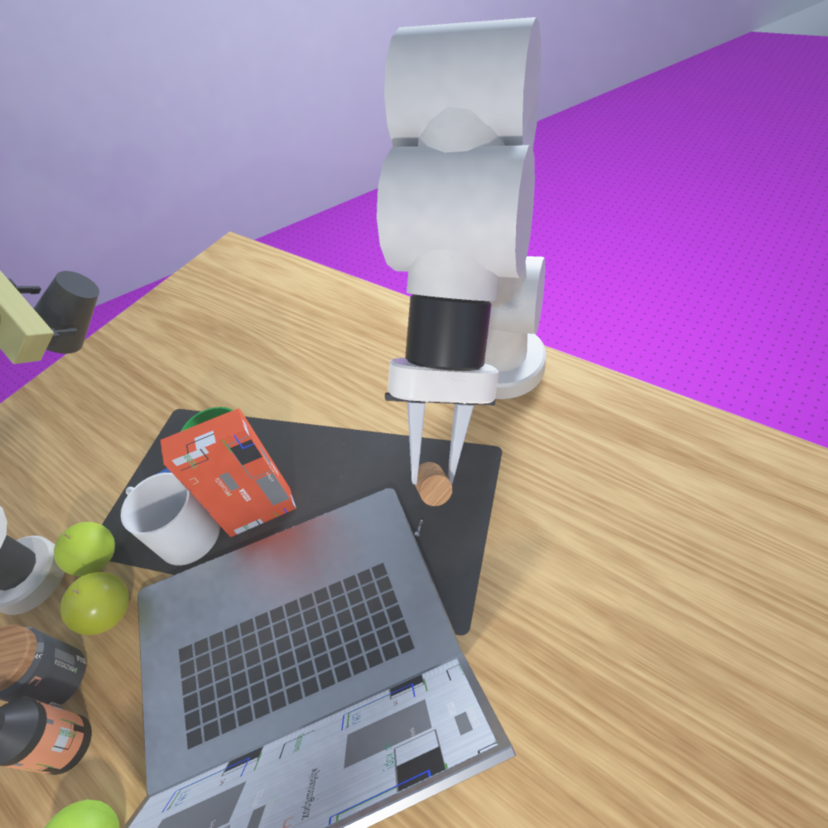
Which one's nearer, the cylinder at (x=433, y=484) or the cup at (x=68, y=308)? Answer: It's the cylinder.
Distance of pixel (x=703, y=317) from the lens, in m? Answer: Around 2.104 metres.
What's the spatial distance between the cup at (x=68, y=308) and the cylinder at (x=433, y=484), in m? Answer: I get 0.697 metres.
What's the distance to the mug at (x=161, y=509) from the camera position, in m? Answer: Roughly 0.769 metres from the viewpoint.
How long would a straight line from the box at (x=228, y=472) to the mug at (x=161, y=509) be, in m? Answer: It comes to 0.174 metres.
Do you think pixel (x=50, y=354) or the box at (x=228, y=472) is closer to the camera? Answer: Going with the box at (x=228, y=472).
